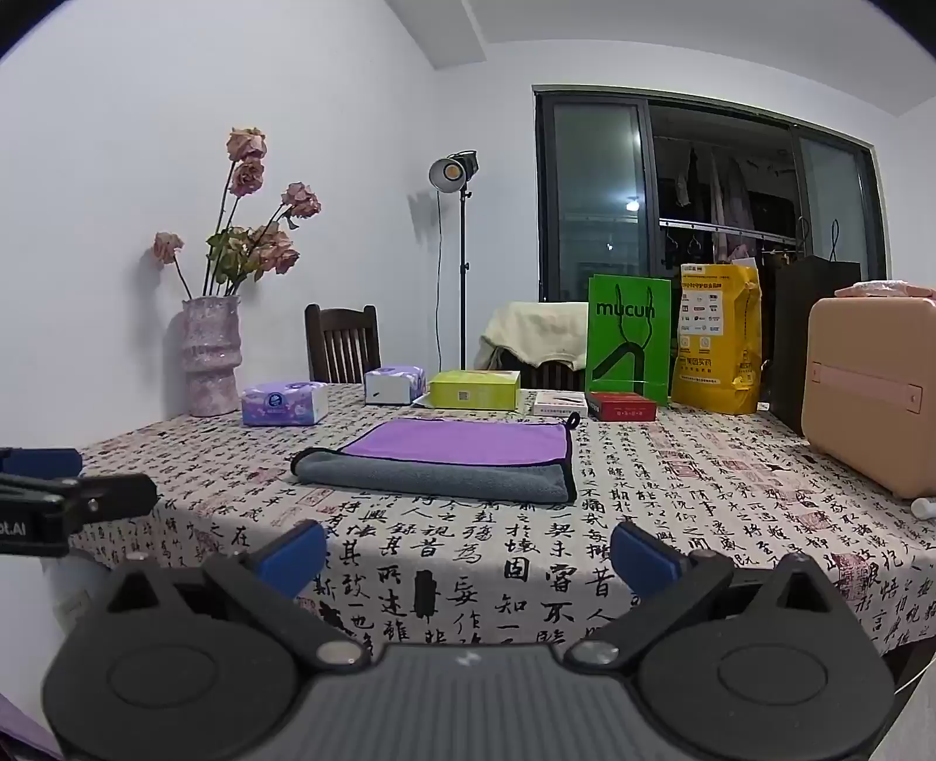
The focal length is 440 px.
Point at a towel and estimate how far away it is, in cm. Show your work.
Position in the image: (537, 334)
Edge pixels: (530, 365), (531, 302)
Size in pixels = √((531 - 530)² + (365 - 302)²) = 63 px
Physical size ≈ 25.6 cm
Distance = focal length × physical size / size in pixels = 440 × 25.6 / 63 = 178.8 cm
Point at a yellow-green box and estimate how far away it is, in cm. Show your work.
Position in the image: (453, 389)
Edge pixels: (429, 389), (519, 391)
Size in pixels = √((519 - 429)² + (391 - 389)²) = 90 px
Physical size ≈ 16.9 cm
Distance = focal length × physical size / size in pixels = 440 × 16.9 / 90 = 82.6 cm
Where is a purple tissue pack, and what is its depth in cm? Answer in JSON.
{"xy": [300, 403], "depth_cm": 66.9}
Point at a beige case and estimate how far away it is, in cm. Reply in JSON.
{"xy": [843, 413], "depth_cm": 43.0}
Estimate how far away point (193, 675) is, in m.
0.042
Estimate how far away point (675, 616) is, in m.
0.062
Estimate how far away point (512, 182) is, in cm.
212.0
